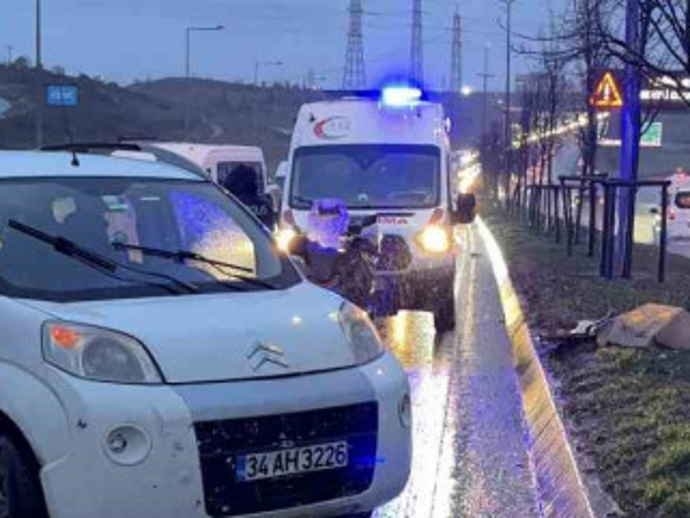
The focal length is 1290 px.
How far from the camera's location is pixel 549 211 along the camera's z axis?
38.7m

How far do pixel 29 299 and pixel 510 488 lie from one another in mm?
3275

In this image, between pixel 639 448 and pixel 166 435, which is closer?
pixel 166 435

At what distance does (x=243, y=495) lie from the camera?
5.09 m

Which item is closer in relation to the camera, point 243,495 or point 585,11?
point 243,495

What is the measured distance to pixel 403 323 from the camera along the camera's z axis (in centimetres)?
1568

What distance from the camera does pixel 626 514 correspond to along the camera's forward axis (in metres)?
6.16

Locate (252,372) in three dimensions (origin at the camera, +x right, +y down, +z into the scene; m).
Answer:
(-0.37, 0.46, 5.18)

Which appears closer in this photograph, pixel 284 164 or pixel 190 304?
pixel 190 304

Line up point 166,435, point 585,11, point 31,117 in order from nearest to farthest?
1. point 166,435
2. point 585,11
3. point 31,117

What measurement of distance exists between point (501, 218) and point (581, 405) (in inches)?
1576

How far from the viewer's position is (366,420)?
5.43 metres

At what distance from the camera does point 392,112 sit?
51.6 feet

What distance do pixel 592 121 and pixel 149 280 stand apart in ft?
67.8

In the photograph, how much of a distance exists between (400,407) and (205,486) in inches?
40.1

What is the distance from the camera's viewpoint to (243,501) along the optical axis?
200 inches

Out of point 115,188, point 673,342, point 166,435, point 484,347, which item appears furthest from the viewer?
point 484,347

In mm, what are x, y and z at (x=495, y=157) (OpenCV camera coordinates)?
(8497, -5699, 72598)

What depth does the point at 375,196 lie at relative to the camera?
1506cm

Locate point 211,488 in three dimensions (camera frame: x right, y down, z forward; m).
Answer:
(-0.51, 0.89, 5.02)

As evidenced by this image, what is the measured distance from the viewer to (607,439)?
25.3 feet

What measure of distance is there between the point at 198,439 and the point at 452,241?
983cm

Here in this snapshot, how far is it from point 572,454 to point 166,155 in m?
2.92
